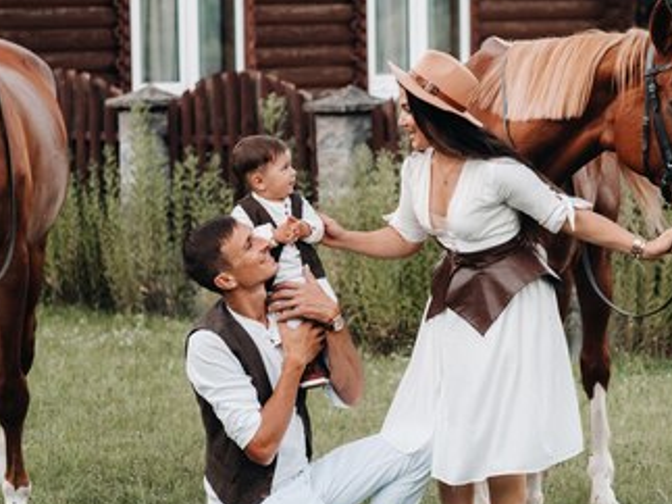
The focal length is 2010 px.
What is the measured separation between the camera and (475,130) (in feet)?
21.6

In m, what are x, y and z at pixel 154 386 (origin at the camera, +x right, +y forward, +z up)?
(-1.00, 11.09, -0.74)

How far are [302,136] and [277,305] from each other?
674 centimetres

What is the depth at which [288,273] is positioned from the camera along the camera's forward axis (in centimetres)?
667

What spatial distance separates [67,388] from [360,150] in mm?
2541

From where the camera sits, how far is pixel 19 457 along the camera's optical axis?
7834mm

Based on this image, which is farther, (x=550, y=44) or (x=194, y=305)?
(x=194, y=305)

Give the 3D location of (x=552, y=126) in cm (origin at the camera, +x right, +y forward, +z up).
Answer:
(74, 690, 43)

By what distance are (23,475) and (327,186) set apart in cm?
516

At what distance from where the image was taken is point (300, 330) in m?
6.56

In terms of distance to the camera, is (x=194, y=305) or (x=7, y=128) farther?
(x=194, y=305)

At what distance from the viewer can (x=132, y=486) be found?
871 cm

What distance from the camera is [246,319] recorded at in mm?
6634

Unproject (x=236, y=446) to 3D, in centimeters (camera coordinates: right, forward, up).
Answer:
(-33, 664, -64)

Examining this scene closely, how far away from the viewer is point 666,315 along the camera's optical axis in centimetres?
1190

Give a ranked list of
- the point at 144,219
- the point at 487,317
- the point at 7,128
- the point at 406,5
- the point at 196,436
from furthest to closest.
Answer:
the point at 406,5 → the point at 144,219 → the point at 196,436 → the point at 7,128 → the point at 487,317

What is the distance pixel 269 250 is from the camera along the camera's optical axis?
660 centimetres

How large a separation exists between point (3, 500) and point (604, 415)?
254cm

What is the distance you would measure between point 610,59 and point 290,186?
119cm

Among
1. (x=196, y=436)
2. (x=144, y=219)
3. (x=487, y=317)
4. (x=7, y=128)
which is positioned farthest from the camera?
(x=144, y=219)

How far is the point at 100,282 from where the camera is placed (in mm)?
14086

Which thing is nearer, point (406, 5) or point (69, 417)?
point (69, 417)

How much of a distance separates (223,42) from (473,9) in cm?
255
